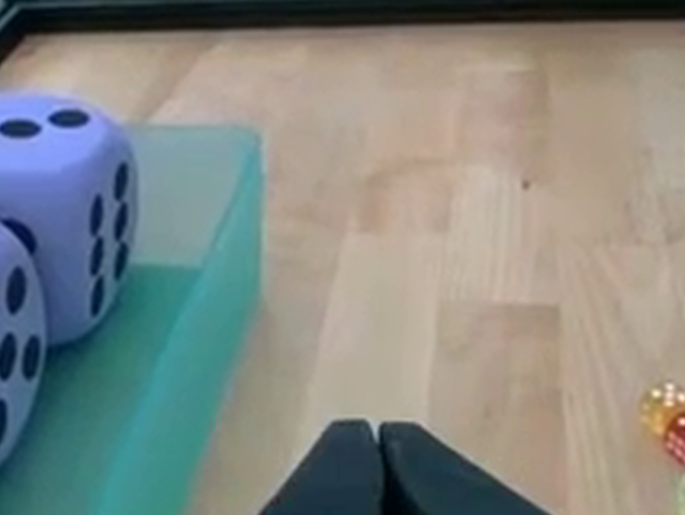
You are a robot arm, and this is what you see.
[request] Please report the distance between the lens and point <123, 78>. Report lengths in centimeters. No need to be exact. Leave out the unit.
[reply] 62
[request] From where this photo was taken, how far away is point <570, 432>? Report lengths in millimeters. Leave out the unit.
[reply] 365
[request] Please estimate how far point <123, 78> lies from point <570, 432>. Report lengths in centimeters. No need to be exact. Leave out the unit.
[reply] 37
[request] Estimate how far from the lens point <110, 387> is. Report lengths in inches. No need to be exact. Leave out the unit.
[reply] 16
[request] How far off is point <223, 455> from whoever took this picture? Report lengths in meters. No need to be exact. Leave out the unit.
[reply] 0.37
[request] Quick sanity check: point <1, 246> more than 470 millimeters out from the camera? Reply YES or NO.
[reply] NO
